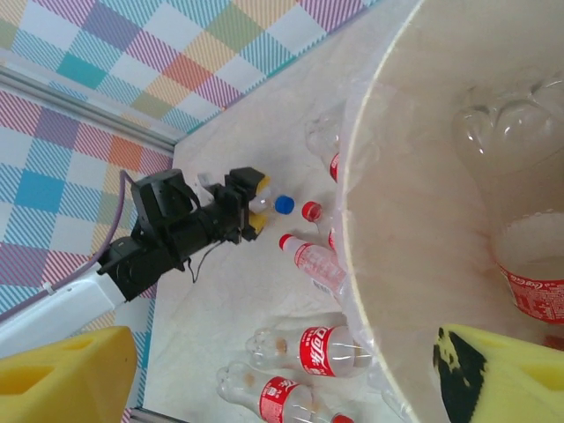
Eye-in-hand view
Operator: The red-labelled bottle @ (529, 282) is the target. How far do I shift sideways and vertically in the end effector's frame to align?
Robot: Go 0.165 meters to the right and 0.069 meters down.
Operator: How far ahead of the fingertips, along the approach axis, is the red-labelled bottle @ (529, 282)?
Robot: About 0.117 meters along the axis.
